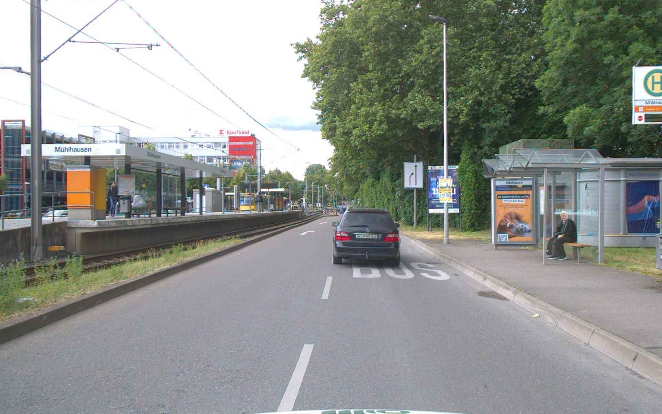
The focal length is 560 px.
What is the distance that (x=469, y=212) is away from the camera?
32335 millimetres

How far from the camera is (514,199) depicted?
17.8m

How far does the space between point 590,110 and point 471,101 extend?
7262mm

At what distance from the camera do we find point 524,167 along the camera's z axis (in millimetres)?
14822

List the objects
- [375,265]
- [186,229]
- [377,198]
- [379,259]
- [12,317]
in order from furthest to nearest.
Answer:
[377,198] → [186,229] → [375,265] → [379,259] → [12,317]

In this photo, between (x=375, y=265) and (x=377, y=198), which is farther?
(x=377, y=198)

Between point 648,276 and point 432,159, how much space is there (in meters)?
27.6

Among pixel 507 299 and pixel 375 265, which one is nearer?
pixel 507 299

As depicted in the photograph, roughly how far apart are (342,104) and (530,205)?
23402 mm

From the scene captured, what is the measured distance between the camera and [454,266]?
14.9m

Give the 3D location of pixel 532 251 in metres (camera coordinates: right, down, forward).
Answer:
(5.97, 1.38, 16.93)

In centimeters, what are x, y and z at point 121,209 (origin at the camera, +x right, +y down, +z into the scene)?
(-970, 25, 2515)

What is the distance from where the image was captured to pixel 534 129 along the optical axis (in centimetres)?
3484

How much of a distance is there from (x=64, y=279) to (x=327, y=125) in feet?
101

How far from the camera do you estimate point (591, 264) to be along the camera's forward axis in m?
13.2

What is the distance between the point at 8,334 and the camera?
615 cm

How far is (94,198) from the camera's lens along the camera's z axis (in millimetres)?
21476

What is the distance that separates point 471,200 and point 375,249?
19.9 m

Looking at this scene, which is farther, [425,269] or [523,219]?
[523,219]

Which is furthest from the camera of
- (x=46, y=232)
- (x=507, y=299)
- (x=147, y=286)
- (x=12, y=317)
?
(x=46, y=232)

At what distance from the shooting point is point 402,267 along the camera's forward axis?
14.4 m

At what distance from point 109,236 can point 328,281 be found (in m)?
11.7

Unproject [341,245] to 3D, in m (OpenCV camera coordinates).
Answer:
(0.13, 0.98, 13.79)
